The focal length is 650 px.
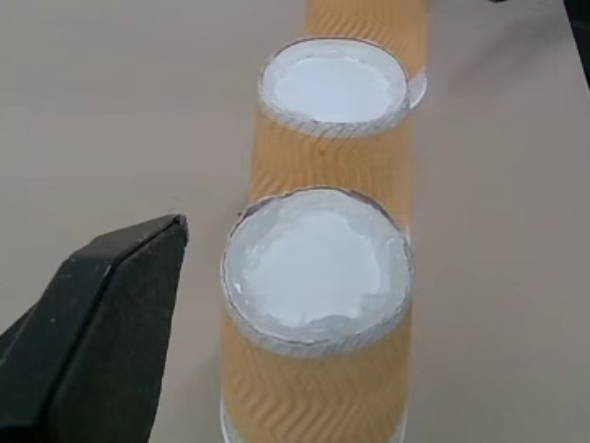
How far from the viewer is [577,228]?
283 millimetres

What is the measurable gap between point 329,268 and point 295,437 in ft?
0.170

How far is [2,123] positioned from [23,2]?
11.6cm

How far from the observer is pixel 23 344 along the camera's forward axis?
0.222ft

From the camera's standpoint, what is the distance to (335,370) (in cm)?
16.2

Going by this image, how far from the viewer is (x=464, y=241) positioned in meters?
0.279

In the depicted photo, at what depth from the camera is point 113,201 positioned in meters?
0.295

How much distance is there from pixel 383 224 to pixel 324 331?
0.034m

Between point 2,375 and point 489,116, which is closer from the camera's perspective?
point 2,375

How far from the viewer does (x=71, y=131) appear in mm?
326

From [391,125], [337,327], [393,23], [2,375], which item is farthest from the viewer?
[393,23]

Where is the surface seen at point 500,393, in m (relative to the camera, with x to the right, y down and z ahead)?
(0.075, 0.063, 0.231)

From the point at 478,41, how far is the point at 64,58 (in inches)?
9.47

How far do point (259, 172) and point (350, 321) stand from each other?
9.3cm

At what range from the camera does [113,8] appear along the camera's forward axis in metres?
0.400

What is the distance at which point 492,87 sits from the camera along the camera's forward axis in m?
0.348

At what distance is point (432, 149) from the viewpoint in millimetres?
316

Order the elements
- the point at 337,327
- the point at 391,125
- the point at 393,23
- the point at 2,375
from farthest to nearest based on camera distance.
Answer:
the point at 393,23 > the point at 391,125 > the point at 337,327 > the point at 2,375

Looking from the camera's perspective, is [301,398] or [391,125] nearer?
[301,398]

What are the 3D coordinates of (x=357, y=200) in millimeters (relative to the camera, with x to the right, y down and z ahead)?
(17, -6, 179)

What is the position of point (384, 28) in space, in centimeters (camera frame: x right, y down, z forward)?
(4.3, -9.2, 30.1)

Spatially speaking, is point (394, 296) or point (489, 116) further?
point (489, 116)
